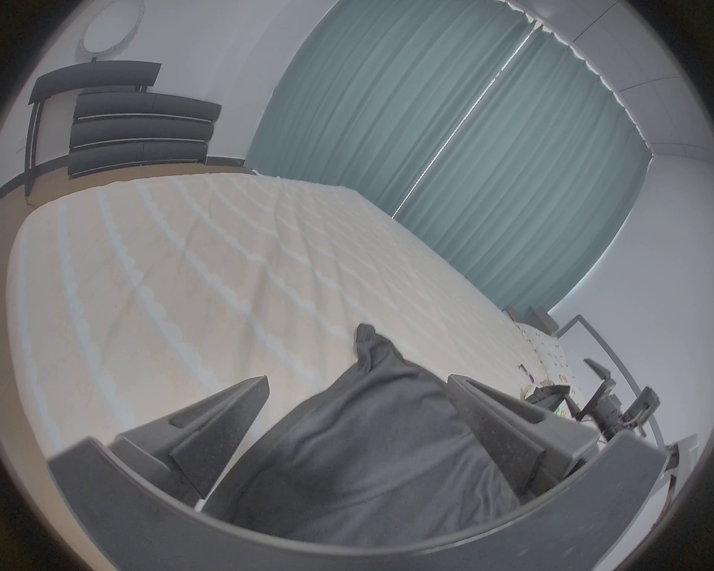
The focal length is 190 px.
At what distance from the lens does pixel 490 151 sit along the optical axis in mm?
1059

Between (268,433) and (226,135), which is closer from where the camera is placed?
(268,433)

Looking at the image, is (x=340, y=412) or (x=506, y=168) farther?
(x=506, y=168)

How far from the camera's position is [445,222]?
1404 millimetres

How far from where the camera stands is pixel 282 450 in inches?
4.72

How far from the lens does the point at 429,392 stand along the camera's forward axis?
0.806 ft

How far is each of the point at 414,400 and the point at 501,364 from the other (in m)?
0.495

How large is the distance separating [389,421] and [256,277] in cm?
24.0

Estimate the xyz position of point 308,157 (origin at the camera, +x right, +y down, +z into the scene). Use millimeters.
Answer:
(-429, -1181, 1557)

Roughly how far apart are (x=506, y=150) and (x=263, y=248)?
172.8 centimetres

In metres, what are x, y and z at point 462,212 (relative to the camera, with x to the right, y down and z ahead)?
(0.831, -0.569, 1.327)

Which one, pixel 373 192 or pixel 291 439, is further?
pixel 373 192

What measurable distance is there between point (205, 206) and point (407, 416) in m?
0.461

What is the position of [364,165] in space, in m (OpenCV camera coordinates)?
(0.079, -0.987, 1.436)

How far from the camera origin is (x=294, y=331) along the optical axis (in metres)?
0.221

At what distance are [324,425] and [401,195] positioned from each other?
62.51 inches

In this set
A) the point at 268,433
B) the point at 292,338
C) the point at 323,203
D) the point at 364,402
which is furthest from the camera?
the point at 323,203

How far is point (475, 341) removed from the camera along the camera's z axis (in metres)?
0.506

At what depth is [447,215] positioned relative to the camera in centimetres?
137.5

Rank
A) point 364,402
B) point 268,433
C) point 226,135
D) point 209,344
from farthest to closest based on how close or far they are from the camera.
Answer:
point 226,135
point 364,402
point 209,344
point 268,433

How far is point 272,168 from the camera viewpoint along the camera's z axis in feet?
5.665

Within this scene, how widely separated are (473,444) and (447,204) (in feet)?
5.002

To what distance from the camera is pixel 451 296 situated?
2.219 ft
